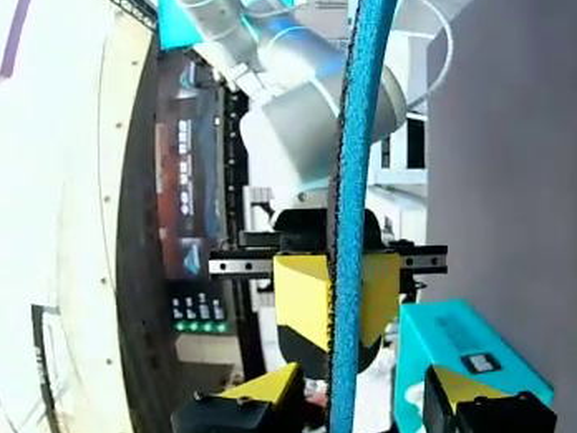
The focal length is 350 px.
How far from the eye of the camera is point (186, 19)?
1406 millimetres

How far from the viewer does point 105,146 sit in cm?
526.1

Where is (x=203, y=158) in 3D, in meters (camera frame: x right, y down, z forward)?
(-1.610, -1.066, 6.347)

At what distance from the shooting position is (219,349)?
22.489 ft

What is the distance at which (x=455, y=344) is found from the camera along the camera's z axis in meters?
0.493

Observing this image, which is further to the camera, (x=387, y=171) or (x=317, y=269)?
(x=387, y=171)

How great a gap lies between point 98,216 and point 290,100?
19.265 ft

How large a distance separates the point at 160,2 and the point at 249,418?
5.741ft

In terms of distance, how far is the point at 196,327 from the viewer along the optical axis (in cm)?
679.2

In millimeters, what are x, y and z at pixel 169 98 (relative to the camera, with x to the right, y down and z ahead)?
(-2340, -2212, 6199)

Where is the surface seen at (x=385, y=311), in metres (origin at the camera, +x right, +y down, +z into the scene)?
(0.031, 0.031, 0.108)

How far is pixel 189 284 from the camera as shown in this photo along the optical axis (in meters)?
6.668

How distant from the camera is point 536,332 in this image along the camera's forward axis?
379mm

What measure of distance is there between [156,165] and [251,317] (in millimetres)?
3501

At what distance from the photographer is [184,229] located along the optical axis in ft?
21.328

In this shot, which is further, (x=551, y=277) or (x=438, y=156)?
(x=438, y=156)

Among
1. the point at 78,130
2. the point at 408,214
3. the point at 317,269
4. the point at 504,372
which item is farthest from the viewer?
the point at 78,130

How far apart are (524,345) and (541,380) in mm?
70

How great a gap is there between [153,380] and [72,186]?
3741mm

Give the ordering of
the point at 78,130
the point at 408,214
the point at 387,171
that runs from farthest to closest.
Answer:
the point at 78,130, the point at 408,214, the point at 387,171

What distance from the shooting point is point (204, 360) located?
269.84 inches

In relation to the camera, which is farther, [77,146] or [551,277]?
[77,146]

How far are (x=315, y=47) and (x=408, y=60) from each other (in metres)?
1.312
